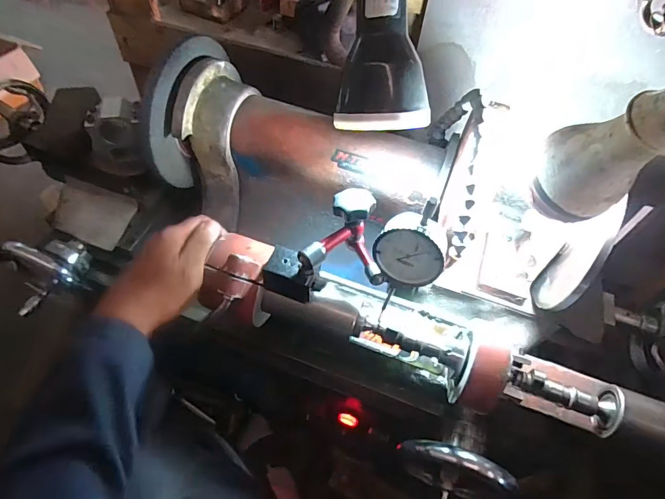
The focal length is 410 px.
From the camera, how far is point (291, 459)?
0.810 metres

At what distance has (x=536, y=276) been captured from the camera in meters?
0.495

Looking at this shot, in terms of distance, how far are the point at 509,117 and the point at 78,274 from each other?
26.85 inches

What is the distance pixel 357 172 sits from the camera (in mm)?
466

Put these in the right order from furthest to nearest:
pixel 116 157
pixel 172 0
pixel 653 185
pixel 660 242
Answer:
pixel 172 0
pixel 660 242
pixel 653 185
pixel 116 157

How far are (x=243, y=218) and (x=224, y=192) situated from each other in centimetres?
4.8

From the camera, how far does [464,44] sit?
0.593m

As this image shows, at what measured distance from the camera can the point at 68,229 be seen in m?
0.583

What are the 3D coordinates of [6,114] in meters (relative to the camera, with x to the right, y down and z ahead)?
(-0.498, -0.207, 0.622)

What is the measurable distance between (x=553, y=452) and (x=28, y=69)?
1.902 m

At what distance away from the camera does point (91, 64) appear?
2.174 m

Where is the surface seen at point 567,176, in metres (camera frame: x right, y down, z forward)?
(0.180, -0.056, 0.312)

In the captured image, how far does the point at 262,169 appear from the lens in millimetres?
520

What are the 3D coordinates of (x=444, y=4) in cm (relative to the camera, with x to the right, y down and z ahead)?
(15.5, -33.9, 56.4)

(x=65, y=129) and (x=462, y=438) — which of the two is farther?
(x=65, y=129)

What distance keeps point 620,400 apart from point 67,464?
441 millimetres

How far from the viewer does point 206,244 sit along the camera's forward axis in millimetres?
392

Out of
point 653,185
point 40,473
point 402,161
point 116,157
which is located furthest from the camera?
point 653,185

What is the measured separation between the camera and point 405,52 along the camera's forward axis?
0.330m

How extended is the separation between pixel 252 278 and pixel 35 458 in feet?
0.652

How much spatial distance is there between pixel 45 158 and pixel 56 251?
0.140 m

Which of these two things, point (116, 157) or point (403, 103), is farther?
point (116, 157)

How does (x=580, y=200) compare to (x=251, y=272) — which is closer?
(x=580, y=200)
